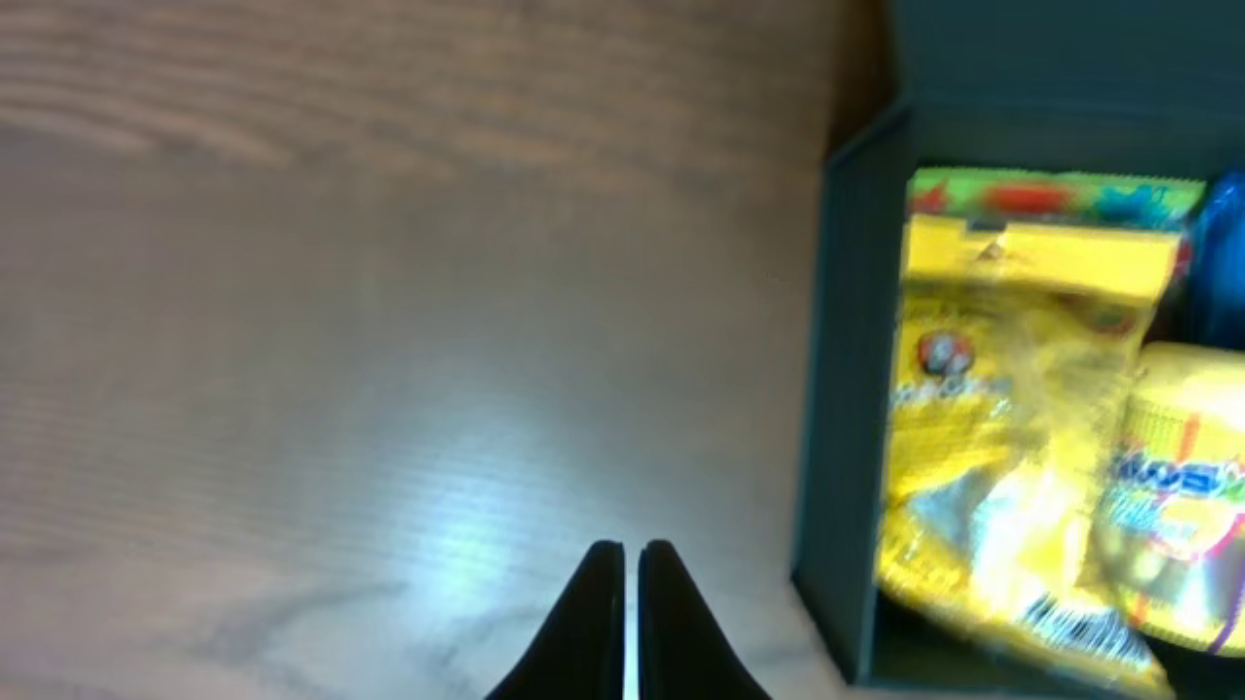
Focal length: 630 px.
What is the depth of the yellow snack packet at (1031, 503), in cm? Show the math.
True size ~ 15.3 cm
Opposite edges: (1021, 657), (1050, 226)
Apparent size = sqrt((1050 - 1021)**2 + (657 - 226)**2) = 432 px
Distance = focal length * true size / apparent size = 630 * 15.3 / 432 = 22.3 cm
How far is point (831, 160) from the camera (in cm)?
25.8
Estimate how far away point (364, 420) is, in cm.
27.5
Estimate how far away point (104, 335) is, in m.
0.28
